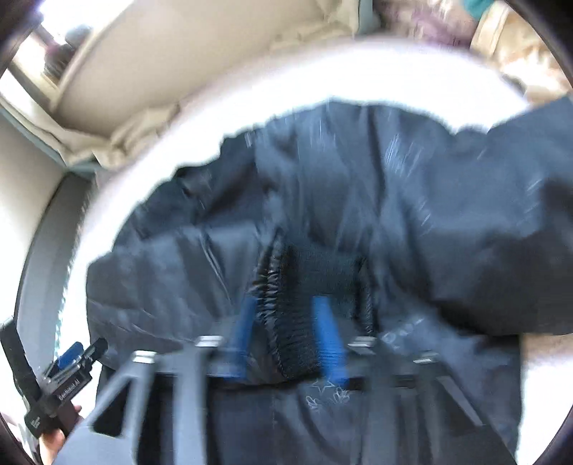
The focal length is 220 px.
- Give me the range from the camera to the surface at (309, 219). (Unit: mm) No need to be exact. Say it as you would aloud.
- one hundred sixty-one millimetres
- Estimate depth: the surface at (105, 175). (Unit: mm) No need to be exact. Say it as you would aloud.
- seven hundred thirty-four millimetres
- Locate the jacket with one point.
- (394, 186)
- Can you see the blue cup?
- no
